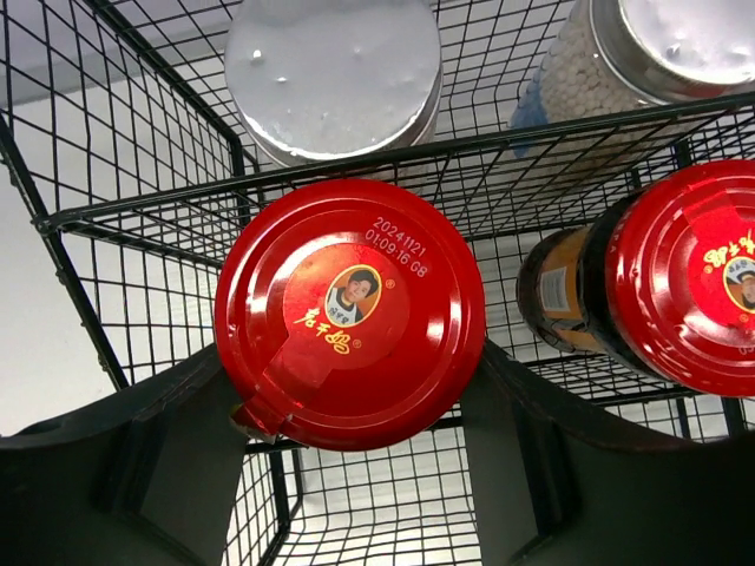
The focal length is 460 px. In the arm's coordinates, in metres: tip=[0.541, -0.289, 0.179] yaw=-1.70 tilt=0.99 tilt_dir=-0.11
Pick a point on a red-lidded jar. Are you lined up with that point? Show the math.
Red-lidded jar: at (348, 313)
Where the gripper would land, going straight down: (355, 342)
Error right in the picture ≈ 0.001 m
Error up in the picture ≈ 0.007 m
Picture right, in the arm's axes = (cos(yaw), sin(yaw)) = (cos(-1.70), sin(-1.70)) = (-0.129, -0.992)
Picture up, in the arm's axes = (-sin(yaw), cos(yaw)) = (0.992, -0.129)
Move = error right × picture right + error up × picture up = 0.001 × (-0.129, -0.992) + 0.007 × (0.992, -0.129) = (0.007, -0.002) m
New position = tip + move = (0.541, -0.289) + (0.007, -0.002) = (0.548, -0.291) m
Distance to move = √(0.007² + (-0.002)²) = 0.007 m
Lined up (within 0.02 m)? 0.007 < 0.02, so yes
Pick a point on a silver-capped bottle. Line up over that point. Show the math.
Silver-capped bottle: at (333, 73)
Where the gripper would land, going straight down: (355, 342)
Error right in the picture ≈ -0.005 m
Error up in the picture ≈ 0.066 m
Picture right, in the arm's axes = (cos(yaw), sin(yaw)) = (cos(-1.70), sin(-1.70)) = (-0.129, -0.992)
Picture up, in the arm's axes = (-sin(yaw), cos(yaw)) = (0.992, -0.129)
Move = error right × picture right + error up × picture up = -0.005 × (-0.129, -0.992) + 0.066 × (0.992, -0.129) = (0.066, -0.004) m
New position = tip + move = (0.541, -0.289) + (0.066, -0.004) = (0.607, -0.293) m
Distance to move = √(0.066² + (-0.004)²) = 0.066 m
Already lined up (within 0.02 m)? 0.066 ≥ 0.02, so no
